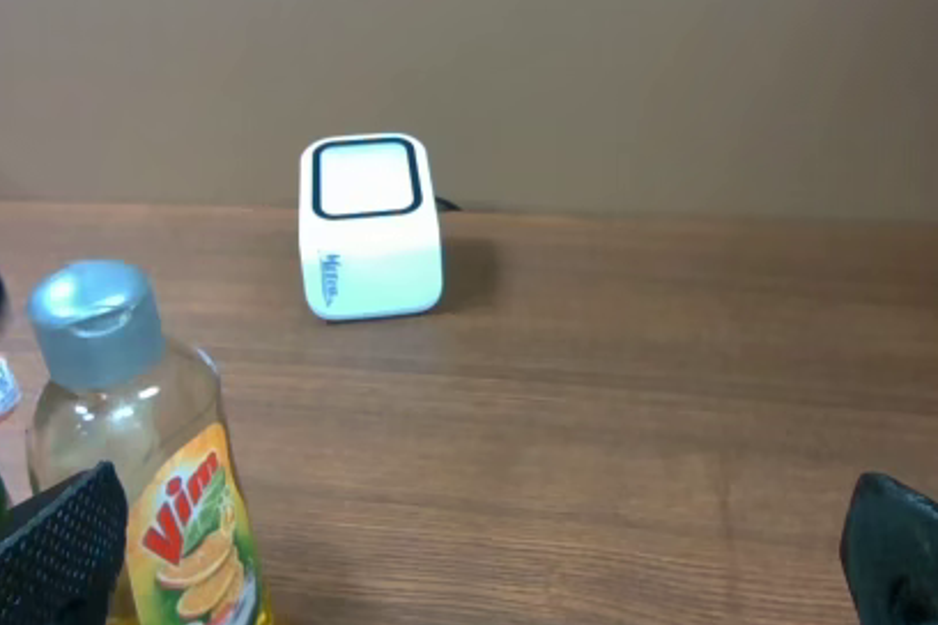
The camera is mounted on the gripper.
### If I'm looking through this camera, how far away is the white rounded-rectangular scanner in mm? Roughly is fine.
About 499mm

### Find the true width of the white rounded-rectangular scanner. Use mm. Roughly is fine.
About 88mm

